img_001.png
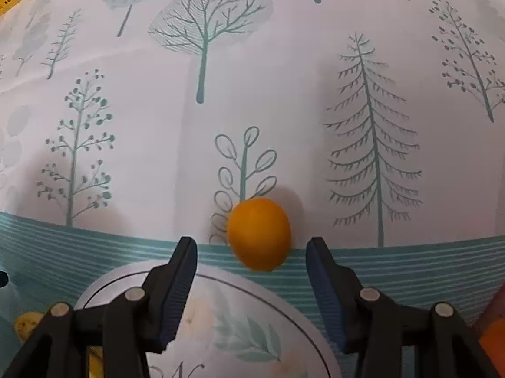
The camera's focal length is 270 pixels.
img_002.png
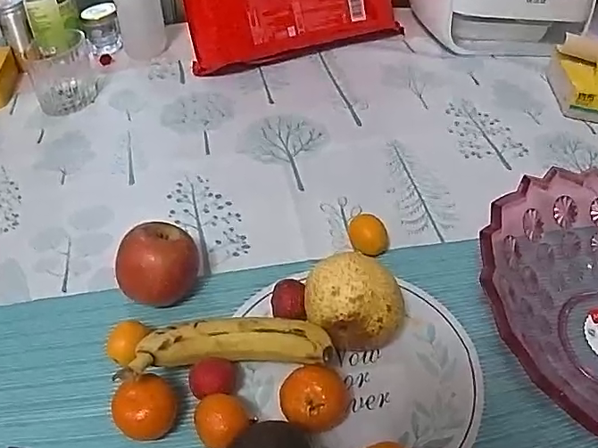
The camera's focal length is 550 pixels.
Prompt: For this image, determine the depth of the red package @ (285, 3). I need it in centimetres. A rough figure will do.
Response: Approx. 61 cm.

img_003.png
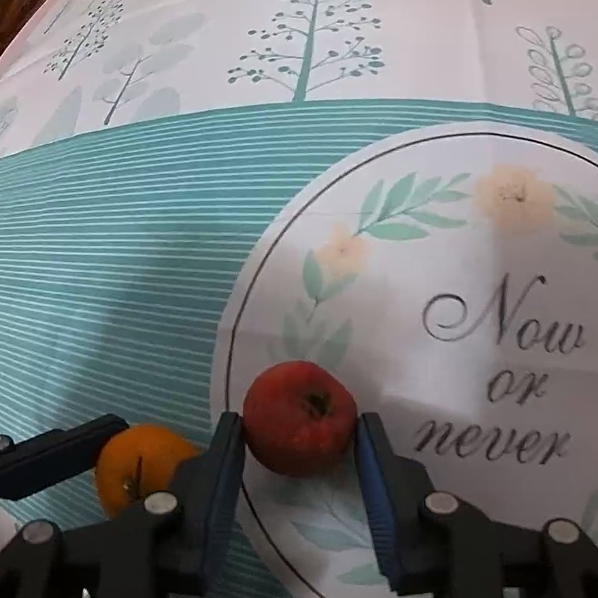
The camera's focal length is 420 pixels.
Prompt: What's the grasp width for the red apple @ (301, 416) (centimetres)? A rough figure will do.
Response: Approx. 3 cm.

